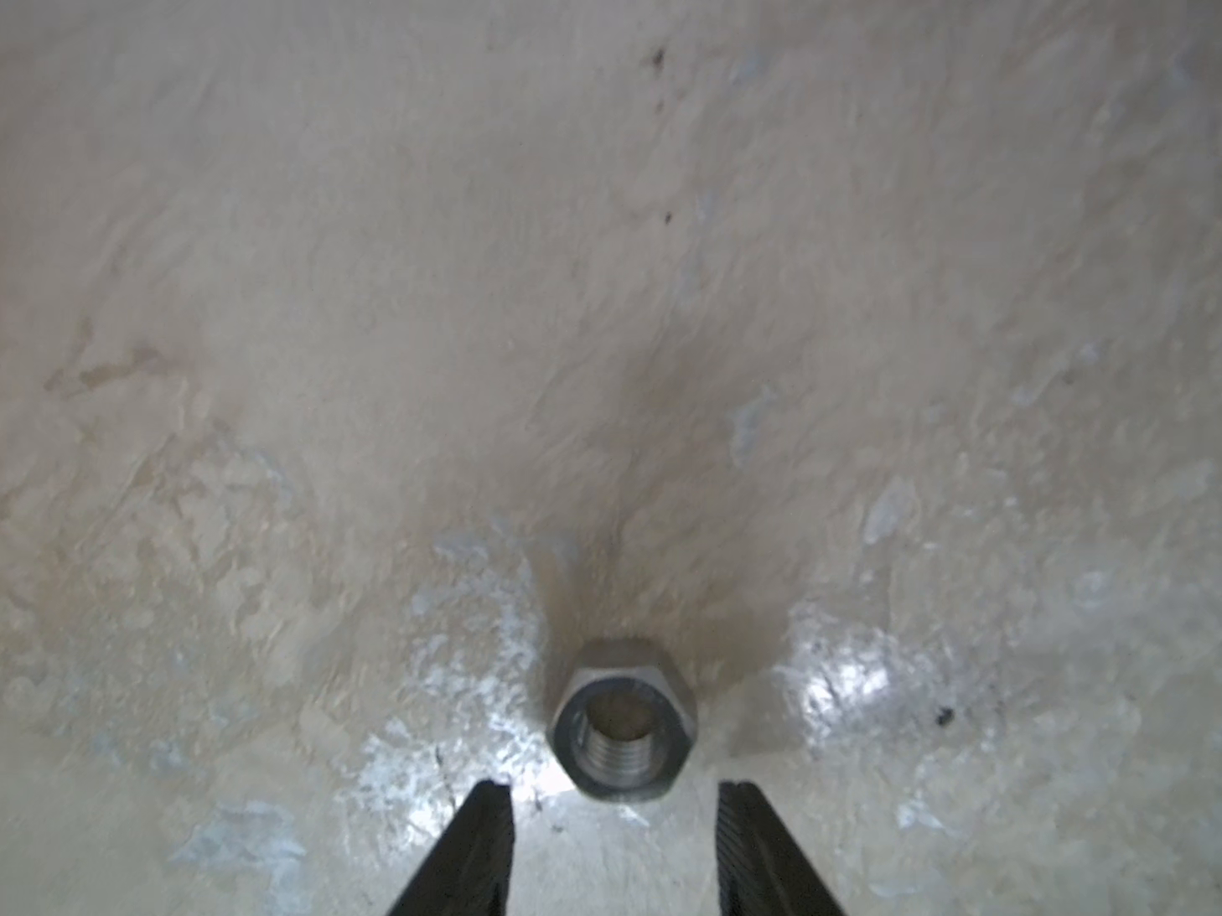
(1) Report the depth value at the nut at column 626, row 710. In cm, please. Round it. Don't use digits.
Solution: Eleven centimetres.
